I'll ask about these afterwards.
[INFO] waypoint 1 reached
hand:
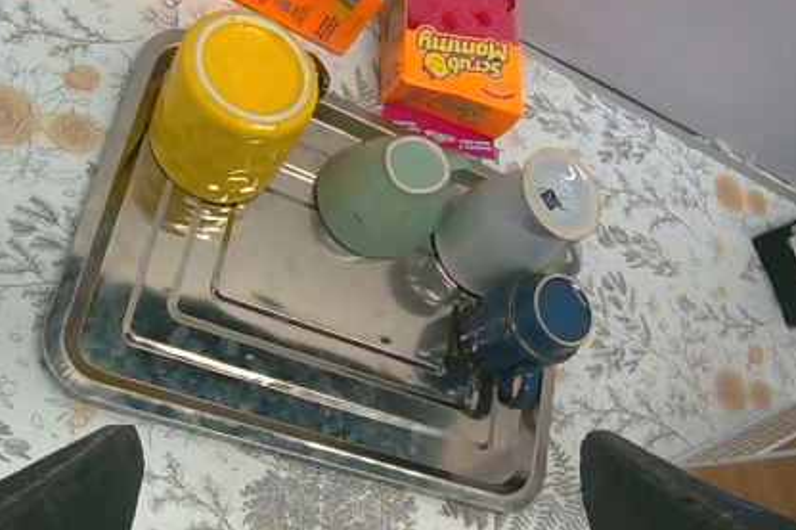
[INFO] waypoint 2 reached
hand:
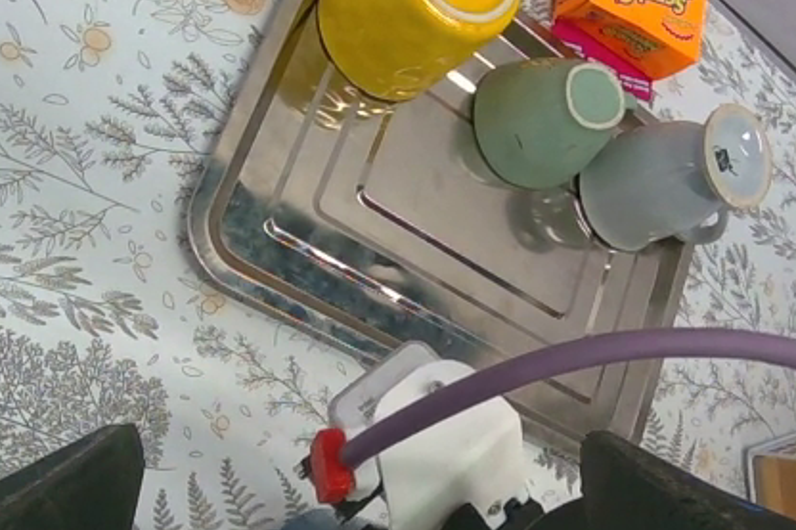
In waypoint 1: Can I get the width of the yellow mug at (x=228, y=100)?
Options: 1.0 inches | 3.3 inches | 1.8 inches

3.3 inches

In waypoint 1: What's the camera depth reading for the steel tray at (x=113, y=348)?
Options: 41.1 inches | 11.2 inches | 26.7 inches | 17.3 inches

17.3 inches

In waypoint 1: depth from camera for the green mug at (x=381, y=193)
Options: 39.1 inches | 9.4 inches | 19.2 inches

19.2 inches

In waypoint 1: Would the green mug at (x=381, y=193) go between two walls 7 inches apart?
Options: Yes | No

Yes

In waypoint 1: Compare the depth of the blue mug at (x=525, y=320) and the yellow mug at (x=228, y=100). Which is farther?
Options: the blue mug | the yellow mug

the blue mug

